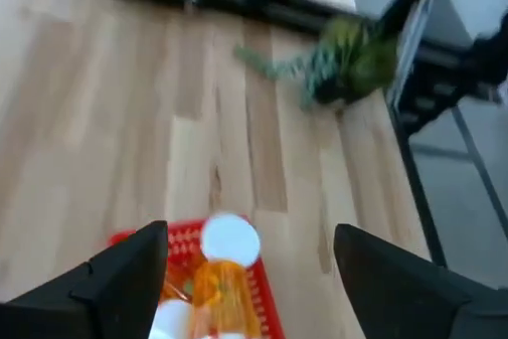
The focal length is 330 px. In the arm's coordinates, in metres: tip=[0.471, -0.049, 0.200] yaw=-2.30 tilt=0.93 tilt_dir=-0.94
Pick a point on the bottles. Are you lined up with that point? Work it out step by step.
Bottles: pixel (219, 292)
Where the gripper would land if it went straight down: (197, 303)
Gap right in the image ~ 0.013 m
Gap up in the image ~ 0.006 m
Image right, in the arm's axes = (cos(yaw), sin(yaw)) = (cos(-2.30), sin(-2.30)) = (-0.666, -0.746)
Image up, in the arm's axes = (-sin(yaw), cos(yaw)) = (0.746, -0.666)
Move = gap right * image right + gap up * image up = 0.013 * (-0.666, -0.746) + 0.006 * (0.746, -0.666) = (-0.004, -0.014) m
Goal = tip + move = (0.471, -0.049) + (-0.004, -0.014) = (0.467, -0.063) m
Length of the move = sqrt((-0.004)**2 + (-0.014)**2) = 0.015 m
Lined up (within 0.02 m)? 0.015 < 0.02, so yes
